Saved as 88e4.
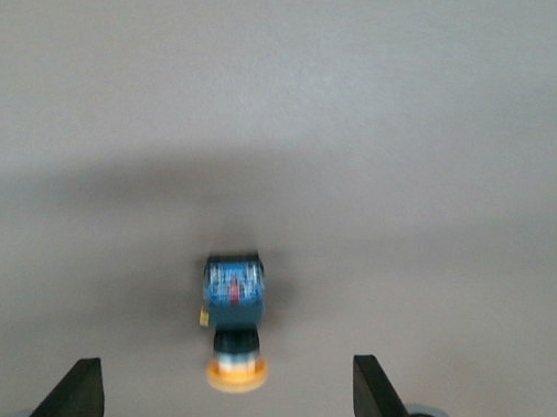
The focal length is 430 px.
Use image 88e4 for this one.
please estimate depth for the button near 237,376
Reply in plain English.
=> 258 millimeters, roughly.
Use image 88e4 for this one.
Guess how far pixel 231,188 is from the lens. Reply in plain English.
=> Somewhere near 268 millimeters.
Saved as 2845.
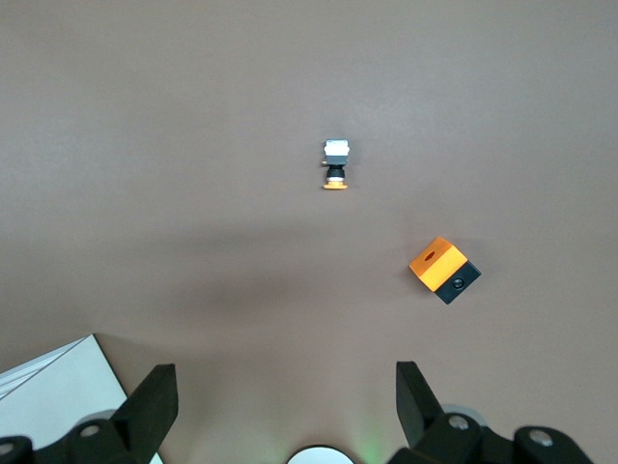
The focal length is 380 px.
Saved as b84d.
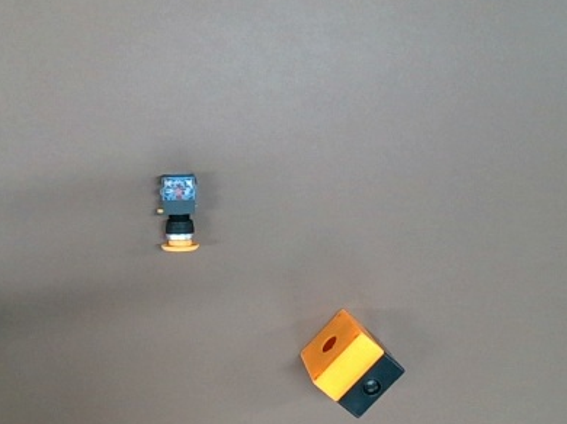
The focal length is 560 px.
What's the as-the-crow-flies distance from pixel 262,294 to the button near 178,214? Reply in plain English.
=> That's roughly 130 millimeters.
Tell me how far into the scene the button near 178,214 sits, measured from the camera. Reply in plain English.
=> I'd say 563 millimeters.
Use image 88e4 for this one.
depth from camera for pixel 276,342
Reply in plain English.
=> I'd say 289 millimeters.
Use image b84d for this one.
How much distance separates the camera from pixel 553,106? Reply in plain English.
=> Roughly 627 millimeters.
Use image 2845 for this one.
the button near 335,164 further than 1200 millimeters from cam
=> nope
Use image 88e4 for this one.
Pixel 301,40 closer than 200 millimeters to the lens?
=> nope
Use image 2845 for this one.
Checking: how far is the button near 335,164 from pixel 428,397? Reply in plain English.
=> I'd say 500 millimeters.
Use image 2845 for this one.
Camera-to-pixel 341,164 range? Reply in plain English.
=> 591 millimeters.
